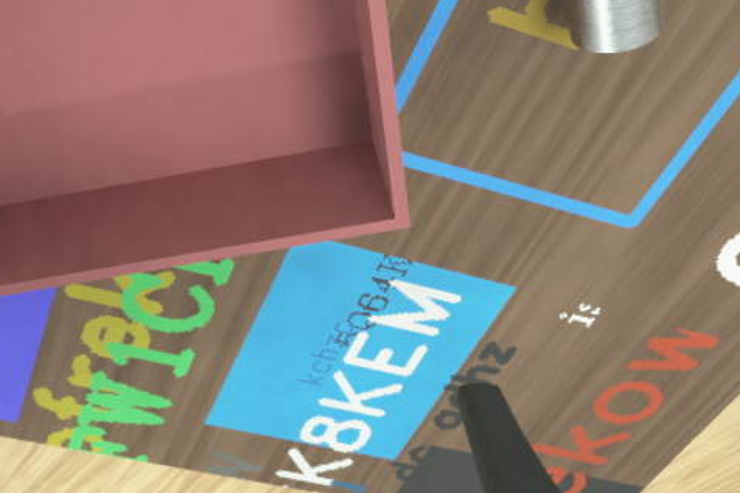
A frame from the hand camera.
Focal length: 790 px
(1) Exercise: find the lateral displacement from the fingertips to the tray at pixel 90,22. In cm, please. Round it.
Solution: Best guess: 2 cm left.
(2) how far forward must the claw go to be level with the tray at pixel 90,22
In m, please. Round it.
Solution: Around 0.07 m to go.
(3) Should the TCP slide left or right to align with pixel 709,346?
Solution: Pixel 709,346? right.
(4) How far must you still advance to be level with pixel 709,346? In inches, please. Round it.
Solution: 3 in ahead.
